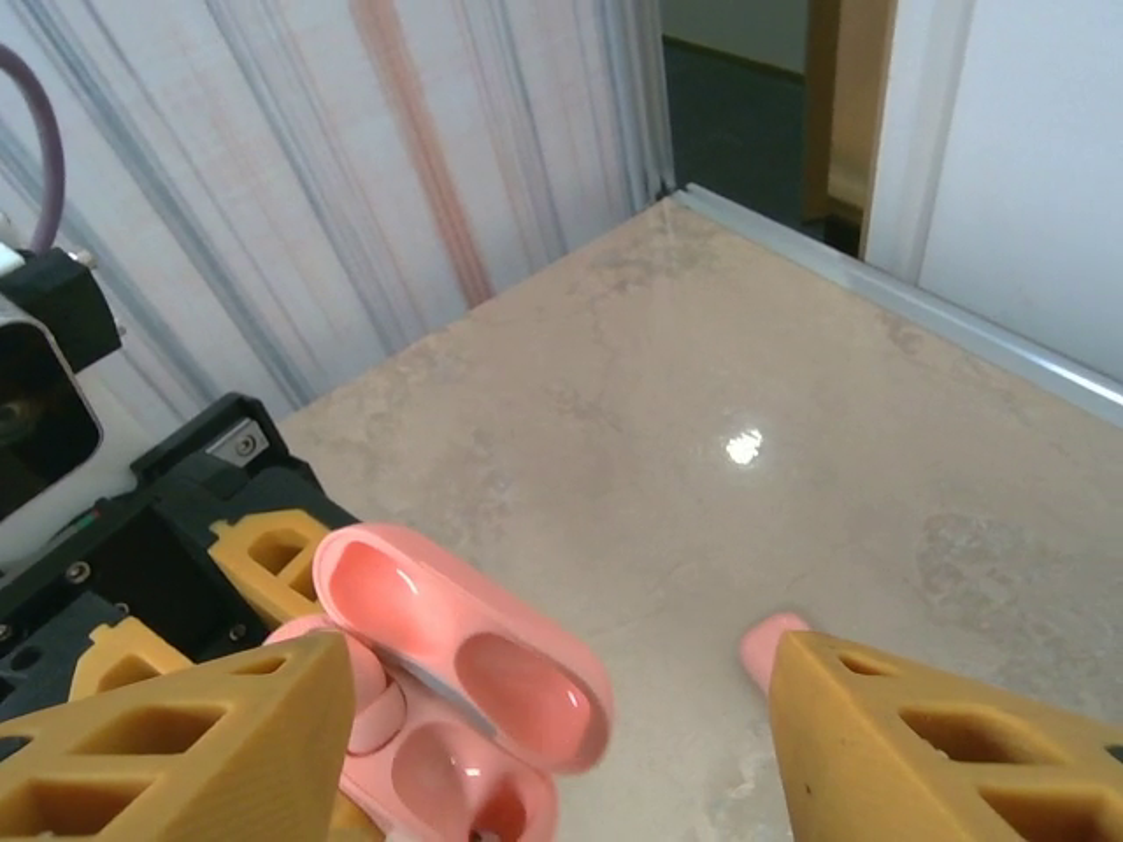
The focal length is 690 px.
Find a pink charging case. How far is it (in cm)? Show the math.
Location: (481, 700)
Edge pixels: (365, 809), (498, 587)
Size in the image = sqrt((498 - 365)^2 + (809 - 587)^2) = 259 px
Physical size ≈ 4.3 cm
Distance = focal length * physical size / size in the image = 690 * 4.3 / 259 = 11.5 cm
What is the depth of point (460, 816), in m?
0.114
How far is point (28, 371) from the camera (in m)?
0.119
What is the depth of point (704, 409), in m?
0.558
